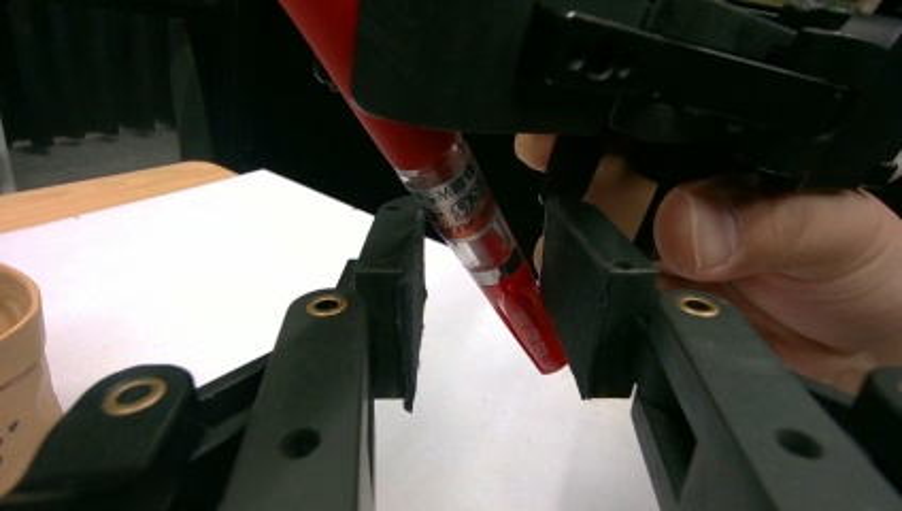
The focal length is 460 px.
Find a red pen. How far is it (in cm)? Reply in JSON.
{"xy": [430, 158], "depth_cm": 7.5}
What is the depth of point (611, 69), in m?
0.062
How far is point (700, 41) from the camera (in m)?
0.069
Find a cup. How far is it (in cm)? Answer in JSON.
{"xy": [28, 403], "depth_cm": 16.7}
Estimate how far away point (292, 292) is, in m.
0.334
